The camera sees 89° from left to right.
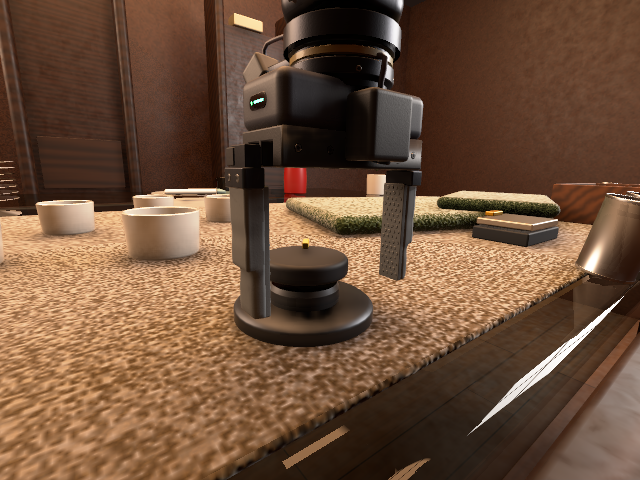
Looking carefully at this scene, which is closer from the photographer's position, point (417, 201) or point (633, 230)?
point (633, 230)

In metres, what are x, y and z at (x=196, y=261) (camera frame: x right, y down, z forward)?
(-0.150, 0.026, 0.394)

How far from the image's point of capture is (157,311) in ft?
0.838

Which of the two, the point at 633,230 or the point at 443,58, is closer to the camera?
the point at 633,230

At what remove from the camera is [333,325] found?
0.214 m

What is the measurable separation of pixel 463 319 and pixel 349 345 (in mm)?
101

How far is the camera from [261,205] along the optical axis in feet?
0.560

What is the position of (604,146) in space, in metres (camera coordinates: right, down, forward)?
(1.781, -0.585, 2.030)

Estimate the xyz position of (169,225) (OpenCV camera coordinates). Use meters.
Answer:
(-0.177, -0.017, 0.382)

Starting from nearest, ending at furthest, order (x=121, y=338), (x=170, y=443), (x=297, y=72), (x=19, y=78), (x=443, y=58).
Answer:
(x=170, y=443) < (x=297, y=72) < (x=121, y=338) < (x=19, y=78) < (x=443, y=58)

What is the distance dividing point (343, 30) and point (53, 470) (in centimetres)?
22.5

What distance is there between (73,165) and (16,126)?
0.238 metres

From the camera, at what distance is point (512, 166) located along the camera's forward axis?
2.465 m

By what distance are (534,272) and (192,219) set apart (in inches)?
16.34

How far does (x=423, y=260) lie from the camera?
0.419m

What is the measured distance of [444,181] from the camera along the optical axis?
2.928m

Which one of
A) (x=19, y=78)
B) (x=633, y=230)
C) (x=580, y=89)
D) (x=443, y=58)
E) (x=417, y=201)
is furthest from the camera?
(x=443, y=58)

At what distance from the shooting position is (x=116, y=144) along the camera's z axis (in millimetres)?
1606

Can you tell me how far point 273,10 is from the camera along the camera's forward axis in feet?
7.347

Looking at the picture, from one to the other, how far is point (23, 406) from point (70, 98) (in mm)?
1811

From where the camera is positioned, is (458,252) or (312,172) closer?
(458,252)

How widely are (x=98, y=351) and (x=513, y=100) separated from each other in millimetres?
2930

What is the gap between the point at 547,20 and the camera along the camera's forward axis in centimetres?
219.1
